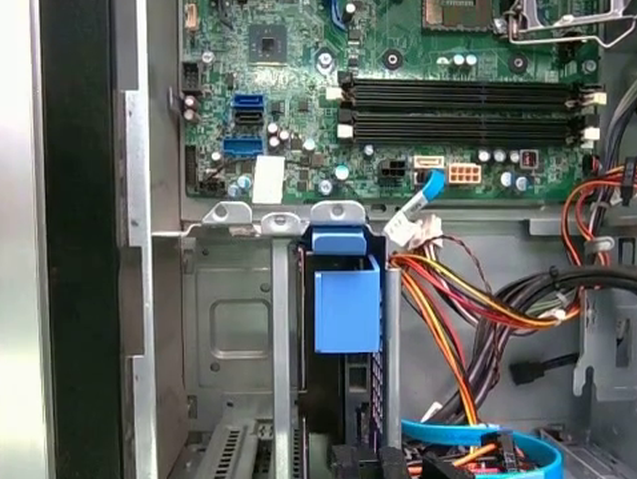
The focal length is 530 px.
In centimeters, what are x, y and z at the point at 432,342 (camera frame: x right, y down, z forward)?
(7.1, 6.4, 32.2)

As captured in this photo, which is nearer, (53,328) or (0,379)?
(53,328)

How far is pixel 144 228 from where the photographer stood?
0.506 ft

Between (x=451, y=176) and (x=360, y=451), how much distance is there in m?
0.185

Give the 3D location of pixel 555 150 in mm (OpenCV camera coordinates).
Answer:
(141, -53, 310)

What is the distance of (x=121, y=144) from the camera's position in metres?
0.152

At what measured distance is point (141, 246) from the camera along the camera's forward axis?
154 millimetres

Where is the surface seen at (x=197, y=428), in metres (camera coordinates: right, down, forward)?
(-0.073, 0.114, 0.314)

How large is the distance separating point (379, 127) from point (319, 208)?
14.9cm

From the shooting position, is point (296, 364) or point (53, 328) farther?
point (296, 364)

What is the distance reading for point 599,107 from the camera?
12.39 inches

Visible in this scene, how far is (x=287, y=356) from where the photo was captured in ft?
0.555

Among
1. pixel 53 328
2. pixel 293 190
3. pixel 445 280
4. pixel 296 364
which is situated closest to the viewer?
pixel 53 328

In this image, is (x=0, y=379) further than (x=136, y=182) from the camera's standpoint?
Yes

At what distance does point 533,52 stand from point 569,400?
8.51 inches

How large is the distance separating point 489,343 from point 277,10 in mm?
218

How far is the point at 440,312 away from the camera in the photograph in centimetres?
25.8

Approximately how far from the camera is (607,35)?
29.5 cm

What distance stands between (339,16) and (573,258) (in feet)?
0.633

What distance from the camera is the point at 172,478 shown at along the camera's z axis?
0.863ft

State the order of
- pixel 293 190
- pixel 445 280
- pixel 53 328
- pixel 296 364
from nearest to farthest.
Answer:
pixel 53 328
pixel 296 364
pixel 445 280
pixel 293 190

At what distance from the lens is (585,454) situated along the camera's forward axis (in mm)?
301

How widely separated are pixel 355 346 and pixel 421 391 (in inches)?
6.90
